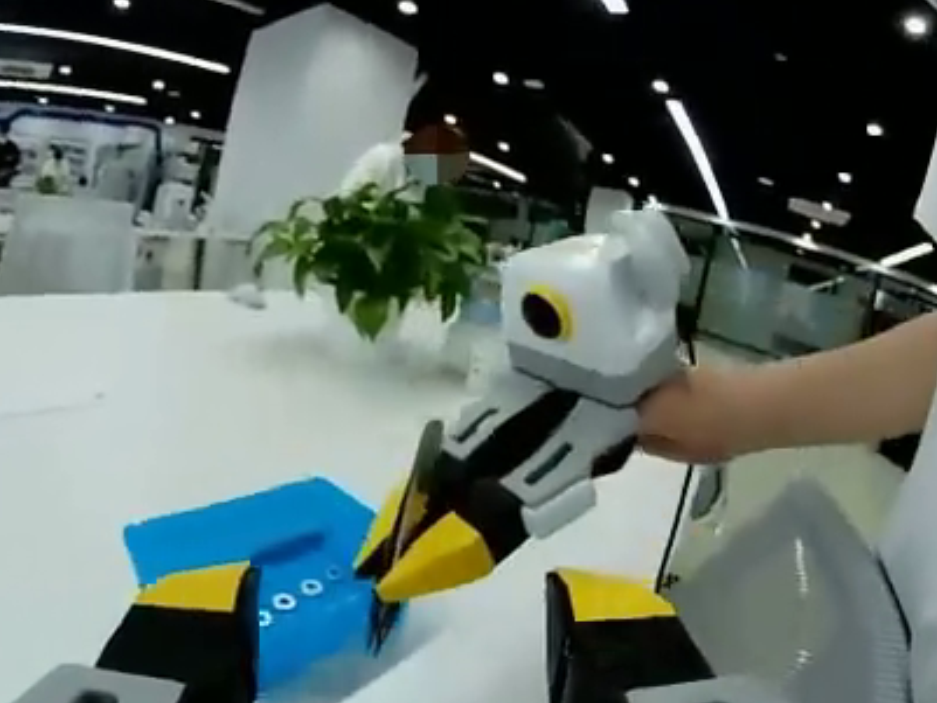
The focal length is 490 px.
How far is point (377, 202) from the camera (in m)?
0.80
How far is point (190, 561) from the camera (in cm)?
28.6
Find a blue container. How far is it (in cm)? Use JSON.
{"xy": [300, 531], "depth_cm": 35.6}
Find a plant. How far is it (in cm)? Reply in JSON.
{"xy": [398, 248], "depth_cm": 75.7}
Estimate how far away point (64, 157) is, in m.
3.82
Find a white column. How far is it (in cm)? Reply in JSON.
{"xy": [325, 80], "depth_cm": 290.0}
